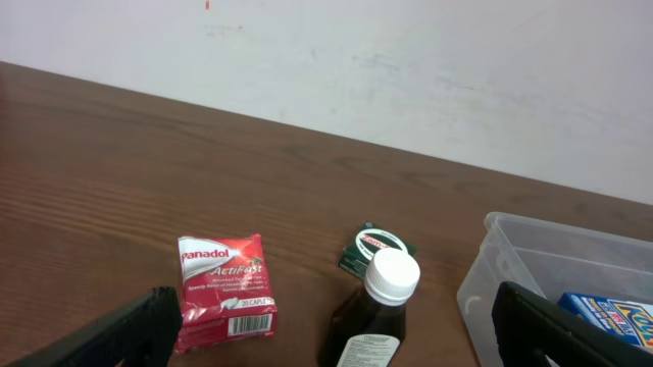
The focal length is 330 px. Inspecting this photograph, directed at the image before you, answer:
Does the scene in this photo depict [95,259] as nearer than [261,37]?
Yes

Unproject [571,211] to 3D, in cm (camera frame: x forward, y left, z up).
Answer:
(57.4, -42.4, -4.7)

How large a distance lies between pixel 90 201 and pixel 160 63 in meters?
0.314

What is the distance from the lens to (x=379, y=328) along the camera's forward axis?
20.5cm

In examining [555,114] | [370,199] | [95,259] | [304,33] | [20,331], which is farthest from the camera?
[555,114]

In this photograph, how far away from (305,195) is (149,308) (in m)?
0.353

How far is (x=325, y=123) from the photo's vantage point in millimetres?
605

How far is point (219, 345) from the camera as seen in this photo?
247 millimetres

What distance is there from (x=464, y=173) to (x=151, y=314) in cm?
60.4

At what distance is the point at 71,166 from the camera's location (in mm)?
375

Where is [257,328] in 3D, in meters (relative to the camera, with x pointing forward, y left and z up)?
(0.250, 0.055, -0.110)

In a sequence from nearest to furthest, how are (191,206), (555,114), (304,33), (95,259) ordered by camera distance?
(95,259) < (191,206) < (304,33) < (555,114)

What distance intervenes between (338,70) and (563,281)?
42.8cm

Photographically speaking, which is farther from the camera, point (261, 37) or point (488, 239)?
point (261, 37)

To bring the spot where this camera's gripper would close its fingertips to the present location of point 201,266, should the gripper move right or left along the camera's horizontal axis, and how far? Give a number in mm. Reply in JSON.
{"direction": "left", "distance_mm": 98}

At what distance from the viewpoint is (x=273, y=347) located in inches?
10.05

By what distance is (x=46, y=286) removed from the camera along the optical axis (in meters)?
0.251

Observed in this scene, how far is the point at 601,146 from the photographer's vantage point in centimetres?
61.8

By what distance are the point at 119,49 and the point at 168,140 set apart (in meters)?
0.214

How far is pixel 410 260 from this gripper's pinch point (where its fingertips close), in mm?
120

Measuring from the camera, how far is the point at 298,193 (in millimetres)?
434

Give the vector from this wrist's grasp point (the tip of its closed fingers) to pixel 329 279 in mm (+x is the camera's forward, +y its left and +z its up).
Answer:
(229, 0, -60)

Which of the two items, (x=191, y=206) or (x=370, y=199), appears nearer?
(x=191, y=206)

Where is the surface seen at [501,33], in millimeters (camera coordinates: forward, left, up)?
(520, -272, 240)

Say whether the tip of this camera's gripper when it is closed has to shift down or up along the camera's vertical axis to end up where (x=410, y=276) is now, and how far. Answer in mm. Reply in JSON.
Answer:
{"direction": "down", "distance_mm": 20}

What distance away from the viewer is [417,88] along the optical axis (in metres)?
0.568

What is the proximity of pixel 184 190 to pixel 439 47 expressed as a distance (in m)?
0.441
